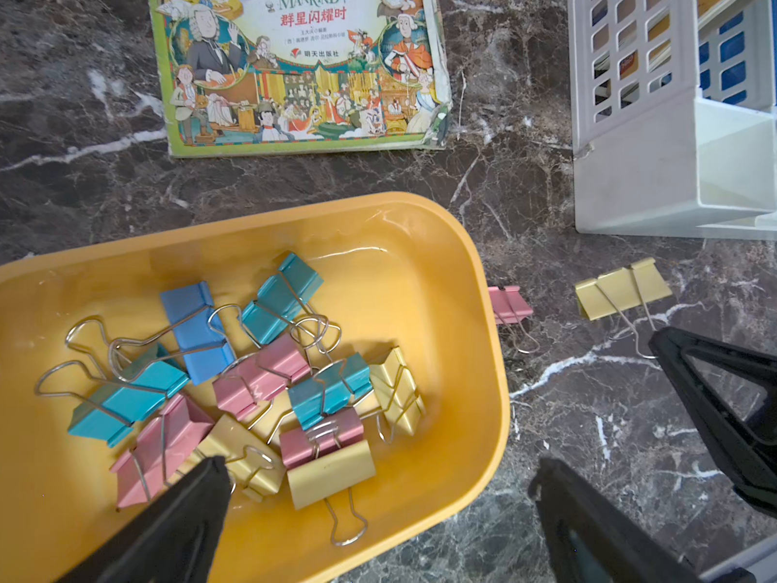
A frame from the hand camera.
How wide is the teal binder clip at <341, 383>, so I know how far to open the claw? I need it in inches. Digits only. 1.1
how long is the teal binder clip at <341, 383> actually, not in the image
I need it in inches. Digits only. 2.0
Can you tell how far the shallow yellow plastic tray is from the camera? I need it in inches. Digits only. 5.7
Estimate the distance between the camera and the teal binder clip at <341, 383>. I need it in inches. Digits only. 8.1
